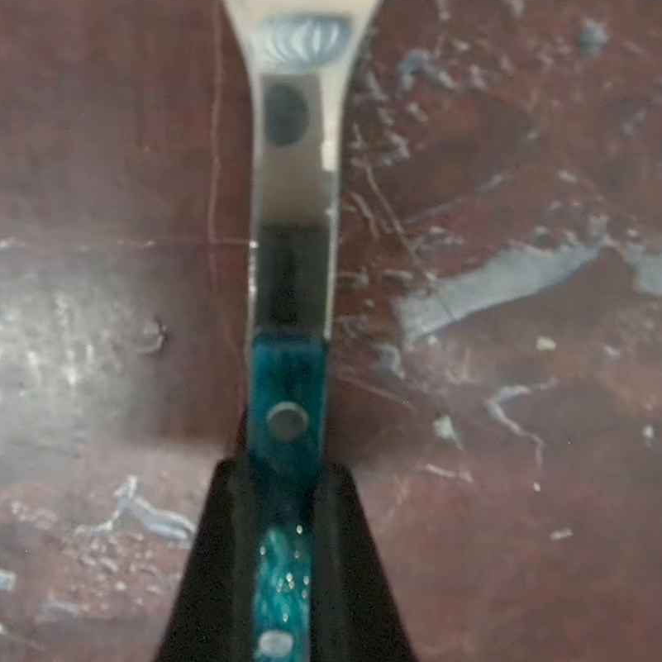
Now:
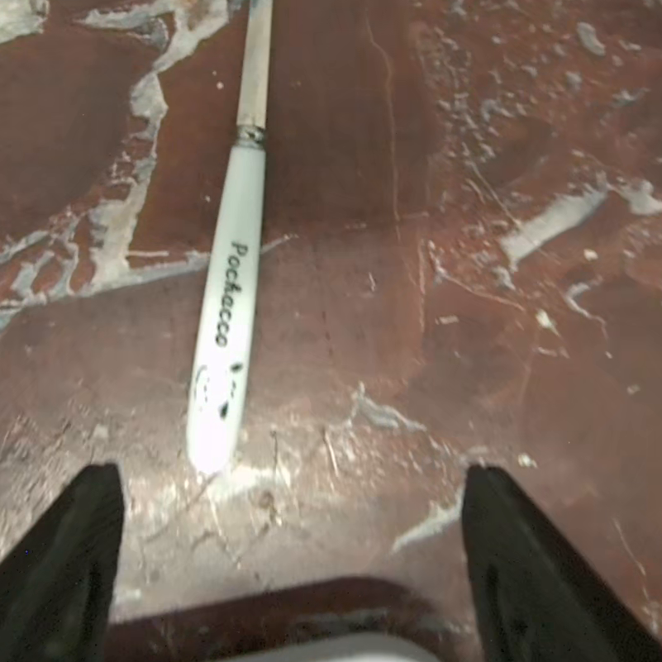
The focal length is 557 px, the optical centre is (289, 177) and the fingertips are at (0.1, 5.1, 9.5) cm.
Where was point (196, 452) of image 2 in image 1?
out of view
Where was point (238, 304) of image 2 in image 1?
out of view
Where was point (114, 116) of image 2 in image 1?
out of view
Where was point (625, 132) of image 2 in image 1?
out of view
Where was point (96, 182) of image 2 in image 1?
out of view
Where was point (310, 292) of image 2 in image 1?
[46, 338]
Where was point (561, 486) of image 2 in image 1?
[423, 633]
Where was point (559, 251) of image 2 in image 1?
[493, 332]
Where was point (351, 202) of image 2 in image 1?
[129, 201]
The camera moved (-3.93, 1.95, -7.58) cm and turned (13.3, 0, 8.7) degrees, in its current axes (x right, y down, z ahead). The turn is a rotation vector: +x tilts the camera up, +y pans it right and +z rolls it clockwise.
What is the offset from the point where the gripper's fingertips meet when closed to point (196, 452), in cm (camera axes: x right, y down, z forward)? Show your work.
Match in image 1: out of view, so can't triangulate
Depth by eye ~ 14.3 cm
Right of the camera ~ -2.4 cm
Down from the camera ~ 6.6 cm
From the fingertips = (right, down, depth) - fingertips = (-2.4, 6.6, 14.3) - (0.1, 5.1, 9.5) = (-2.5, 1.5, 4.8) cm
Is that point where the fingertips would close? no
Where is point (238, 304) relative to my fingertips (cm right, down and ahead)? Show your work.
Match in image 1: out of view, so can't triangulate
Depth by eye ~ 14.2 cm
Right of the camera ~ -1.3 cm
Down from the camera ~ 3.0 cm
From the fingertips = (right, down, depth) - fingertips = (-1.3, 3.0, 14.2) - (0.1, 5.1, 9.5) = (-1.4, -2.1, 4.7) cm
Is that point where the fingertips would close? no
